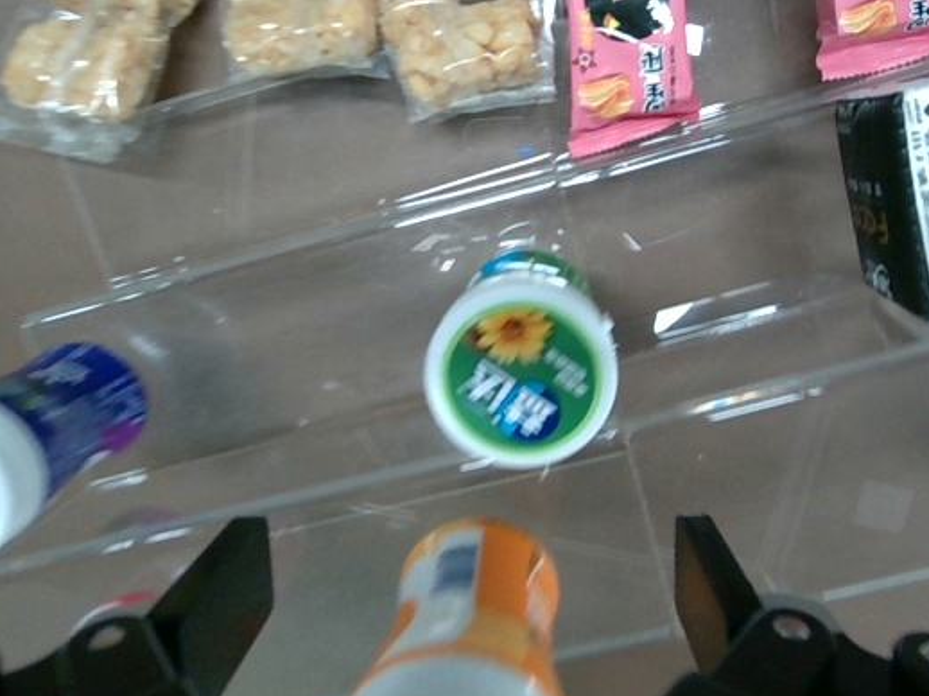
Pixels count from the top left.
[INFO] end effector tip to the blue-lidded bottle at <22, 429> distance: 167 millimetres
